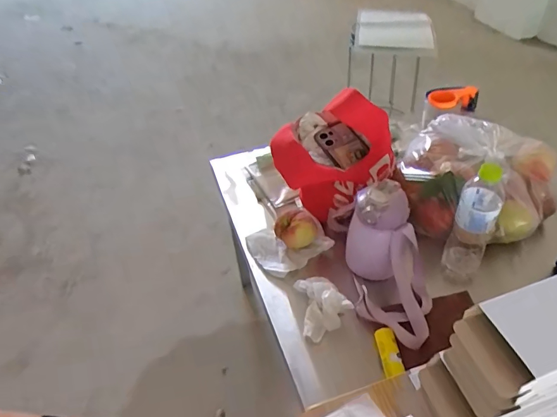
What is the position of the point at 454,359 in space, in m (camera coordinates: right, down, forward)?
(0.208, 0.179, 0.489)

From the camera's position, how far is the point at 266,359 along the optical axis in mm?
1363

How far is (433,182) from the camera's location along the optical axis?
794 mm

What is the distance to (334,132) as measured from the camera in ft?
2.917

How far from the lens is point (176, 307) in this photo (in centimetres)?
153.8

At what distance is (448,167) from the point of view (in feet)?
2.567

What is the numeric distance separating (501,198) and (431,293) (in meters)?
0.217

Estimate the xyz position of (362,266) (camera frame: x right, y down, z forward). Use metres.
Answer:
(0.153, 0.106, 0.757)

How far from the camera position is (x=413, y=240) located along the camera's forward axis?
2.337ft

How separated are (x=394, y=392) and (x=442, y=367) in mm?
79

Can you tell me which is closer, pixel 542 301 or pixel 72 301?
pixel 542 301

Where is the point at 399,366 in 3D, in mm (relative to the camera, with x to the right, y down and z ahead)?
(179, 233, 612)

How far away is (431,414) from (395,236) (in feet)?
0.926

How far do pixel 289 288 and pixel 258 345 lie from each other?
66.5cm

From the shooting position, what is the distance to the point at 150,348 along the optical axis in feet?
4.809

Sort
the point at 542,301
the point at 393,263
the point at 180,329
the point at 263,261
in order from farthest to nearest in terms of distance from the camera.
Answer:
1. the point at 180,329
2. the point at 263,261
3. the point at 393,263
4. the point at 542,301

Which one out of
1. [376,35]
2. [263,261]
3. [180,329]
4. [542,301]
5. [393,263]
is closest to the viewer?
[542,301]

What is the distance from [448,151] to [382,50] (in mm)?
1066

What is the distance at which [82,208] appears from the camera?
187.6cm

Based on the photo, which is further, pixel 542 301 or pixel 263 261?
pixel 263 261

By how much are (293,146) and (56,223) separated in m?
1.429

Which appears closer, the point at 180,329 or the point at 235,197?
the point at 235,197

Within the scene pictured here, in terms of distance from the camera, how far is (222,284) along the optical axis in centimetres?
145.4
